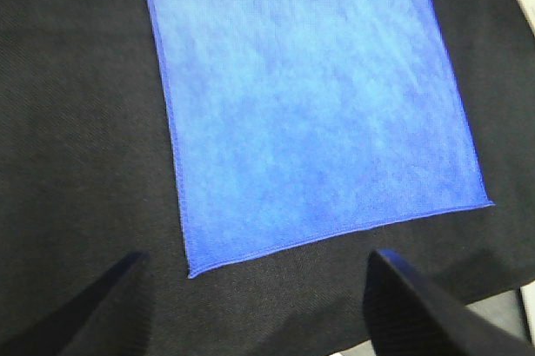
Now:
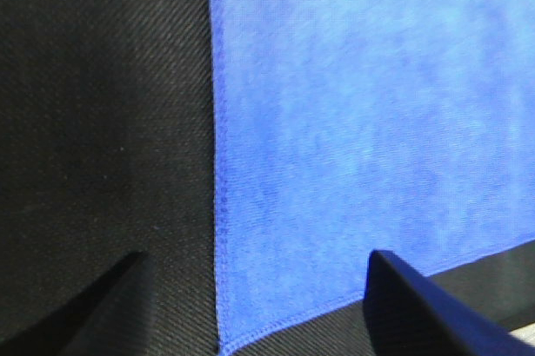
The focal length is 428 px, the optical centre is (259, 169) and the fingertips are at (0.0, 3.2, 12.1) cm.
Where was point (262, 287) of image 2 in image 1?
[213, 237]
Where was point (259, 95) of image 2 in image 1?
[195, 130]
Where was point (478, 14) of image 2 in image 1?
[330, 80]
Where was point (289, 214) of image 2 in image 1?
[224, 194]
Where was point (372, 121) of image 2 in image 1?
[270, 141]
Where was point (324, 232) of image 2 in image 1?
[250, 206]
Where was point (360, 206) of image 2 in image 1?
[272, 191]
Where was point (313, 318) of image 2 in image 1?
[250, 259]
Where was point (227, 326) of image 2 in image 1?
[193, 259]
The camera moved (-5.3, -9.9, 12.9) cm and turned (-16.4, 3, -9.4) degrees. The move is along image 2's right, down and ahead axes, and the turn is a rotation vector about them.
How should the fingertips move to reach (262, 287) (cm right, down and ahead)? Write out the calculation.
In image 1: (213, 237)
Lens distortion: small
Without the rotation = (213, 237) rotated by (16.4, -3, 9.4) degrees = (190, 104)
Shift in y = 104 − 287 = -183 px
Pixels from centre = 104 − 169 = -65 px
Depth = (focal length × move down − pixels from centre × move ahead) ÷ shift = (428 × (-9.9) − (-65) × 12.9) ÷ (-183) = (-4237.2 − (-838.5)) ÷ (-183) = -3398.7 ÷ (-183) = 18.6 cm
Right of the camera = (x − centre x) × depth ÷ focal length = (262 − 259) × 18.6 ÷ 428 = 0.1 cm
Down from the camera = (y − centre y) × depth ÷ focal length = (287 − 169) × 18.6 ÷ 428 = 5.1 cm
From the fingertips = (right, down, depth) − fingertips = (0.1, 5.1, 18.6) − (0.0, 3.2, 12.1) = (0.1, 1.9, 6.5) cm
Would closing now pinch that exact spot? no
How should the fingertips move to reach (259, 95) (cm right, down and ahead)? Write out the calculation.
In image 1: (195, 130)
Lens distortion: small
Without the rotation = (195, 130) rotated by (16.4, -3, 9.4) degrees = (185, -14)
Shift in y = -14 − 95 = -109 px
Pixels from centre = -14 − 169 = -183 px
Depth = (focal length × move down − pixels from centre × move ahead) ÷ shift = (428 × (-9.9) − (-183) × 12.9) ÷ (-109) = (-4237.2 − (-2360.7)) ÷ (-109) = -1876.5 ÷ (-109) = 17.2 cm
Right of the camera = (x − centre x) × depth ÷ focal length = (259 − 259) × 17.2 ÷ 428 = 0.0 cm
Down from the camera = (y − centre y) × depth ÷ focal length = (95 − 169) × 17.2 ÷ 428 = -3.0 cm
From the fingertips = (right, down, depth) − fingertips = (0.0, -3.0, 17.2) − (0.0, 3.2, 12.1) = (0.0, -6.2, 5.1) cm
Would closing now pinch that exact spot? no
